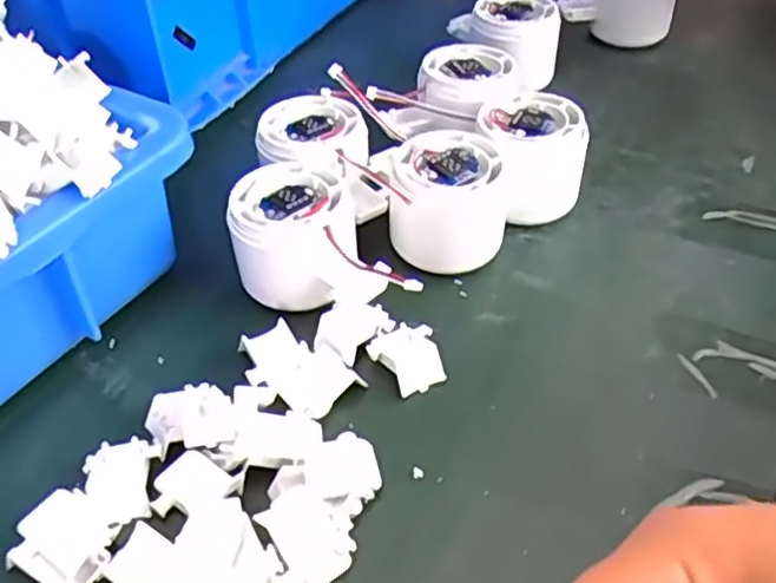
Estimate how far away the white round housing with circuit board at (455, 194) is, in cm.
38.1
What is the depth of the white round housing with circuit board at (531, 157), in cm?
40.5
